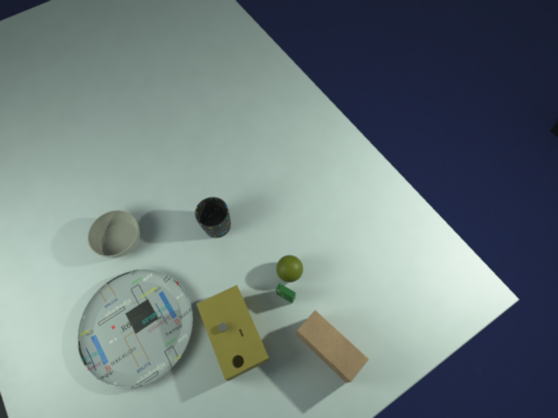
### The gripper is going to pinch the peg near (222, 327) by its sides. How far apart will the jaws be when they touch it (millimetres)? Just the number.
16

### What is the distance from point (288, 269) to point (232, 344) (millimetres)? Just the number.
178

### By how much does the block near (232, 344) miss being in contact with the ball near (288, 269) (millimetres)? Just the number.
84

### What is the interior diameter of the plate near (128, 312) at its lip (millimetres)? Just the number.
228

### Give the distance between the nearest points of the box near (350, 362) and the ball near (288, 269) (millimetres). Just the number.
75

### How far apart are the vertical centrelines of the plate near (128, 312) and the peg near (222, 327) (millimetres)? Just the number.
184

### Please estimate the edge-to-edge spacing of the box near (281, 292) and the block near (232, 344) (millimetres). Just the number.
67

